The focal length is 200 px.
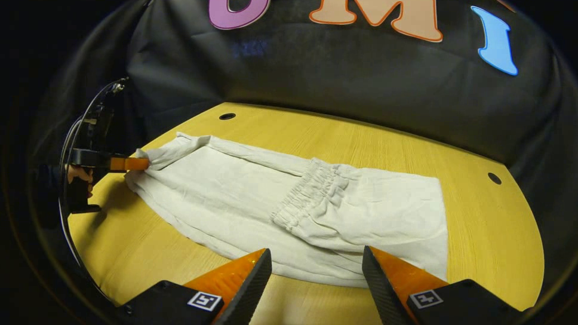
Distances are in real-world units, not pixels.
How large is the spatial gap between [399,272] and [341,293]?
0.124m

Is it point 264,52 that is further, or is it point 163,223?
point 264,52

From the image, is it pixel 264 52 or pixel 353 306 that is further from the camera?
pixel 264 52

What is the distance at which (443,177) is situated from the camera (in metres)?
0.333

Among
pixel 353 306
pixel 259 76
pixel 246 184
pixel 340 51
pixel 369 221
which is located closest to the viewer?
pixel 353 306

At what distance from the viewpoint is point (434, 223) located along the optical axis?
20.3cm

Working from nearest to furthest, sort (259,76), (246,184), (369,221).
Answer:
1. (369,221)
2. (246,184)
3. (259,76)

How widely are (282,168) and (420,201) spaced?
0.245 meters

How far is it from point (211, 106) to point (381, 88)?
59.1 centimetres

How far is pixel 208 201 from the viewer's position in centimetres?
29.6

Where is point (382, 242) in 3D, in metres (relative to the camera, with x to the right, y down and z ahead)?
(0.106, 0.105, 0.187)

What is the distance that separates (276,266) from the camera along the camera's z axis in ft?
0.656

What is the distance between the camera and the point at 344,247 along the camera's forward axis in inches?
7.46

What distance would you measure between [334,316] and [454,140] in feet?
2.040

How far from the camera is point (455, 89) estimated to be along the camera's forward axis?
34.8 cm

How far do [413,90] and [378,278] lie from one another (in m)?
0.531

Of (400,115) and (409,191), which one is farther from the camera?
(400,115)

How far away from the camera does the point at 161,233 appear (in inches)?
9.59

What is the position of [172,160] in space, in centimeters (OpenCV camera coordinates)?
(-27.8, -1.0, 39.7)

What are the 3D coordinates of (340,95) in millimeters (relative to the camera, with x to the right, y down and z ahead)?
(143, -223, 514)

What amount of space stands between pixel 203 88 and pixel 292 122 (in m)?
0.356

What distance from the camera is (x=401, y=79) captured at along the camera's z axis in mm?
411

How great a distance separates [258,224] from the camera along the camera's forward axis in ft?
0.833
